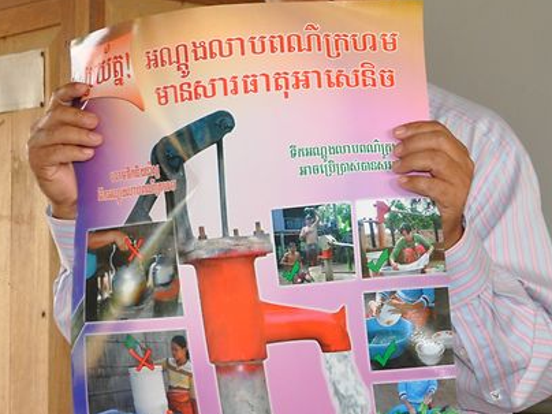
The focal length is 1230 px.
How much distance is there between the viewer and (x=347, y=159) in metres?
1.52

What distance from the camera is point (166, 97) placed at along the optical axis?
1569 millimetres

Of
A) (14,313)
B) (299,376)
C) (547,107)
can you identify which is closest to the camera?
(299,376)

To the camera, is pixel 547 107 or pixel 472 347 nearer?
pixel 472 347

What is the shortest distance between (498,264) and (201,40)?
542 millimetres

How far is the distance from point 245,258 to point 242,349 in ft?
0.36

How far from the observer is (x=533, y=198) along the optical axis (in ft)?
5.96

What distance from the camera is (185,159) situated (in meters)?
1.54

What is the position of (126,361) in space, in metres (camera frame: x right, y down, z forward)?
(-0.18, 0.19, 1.51)

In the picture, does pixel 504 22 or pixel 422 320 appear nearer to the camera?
pixel 422 320

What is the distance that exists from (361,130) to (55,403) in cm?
180

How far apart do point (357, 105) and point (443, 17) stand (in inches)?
122

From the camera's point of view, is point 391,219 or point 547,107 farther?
point 547,107

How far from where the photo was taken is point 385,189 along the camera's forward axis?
1.51m

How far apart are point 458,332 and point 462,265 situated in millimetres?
123

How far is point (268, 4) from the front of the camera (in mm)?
1543

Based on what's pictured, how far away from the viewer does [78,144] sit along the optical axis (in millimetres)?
1609

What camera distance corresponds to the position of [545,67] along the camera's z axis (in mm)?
4133

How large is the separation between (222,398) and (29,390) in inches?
73.1

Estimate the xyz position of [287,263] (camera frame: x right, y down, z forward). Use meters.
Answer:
(0.01, 0.07, 1.47)

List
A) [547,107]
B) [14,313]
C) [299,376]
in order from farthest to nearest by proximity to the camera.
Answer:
[547,107] > [14,313] > [299,376]

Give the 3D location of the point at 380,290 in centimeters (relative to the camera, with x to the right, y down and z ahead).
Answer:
(13, 10, 146)

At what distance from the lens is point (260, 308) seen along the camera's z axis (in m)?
1.47
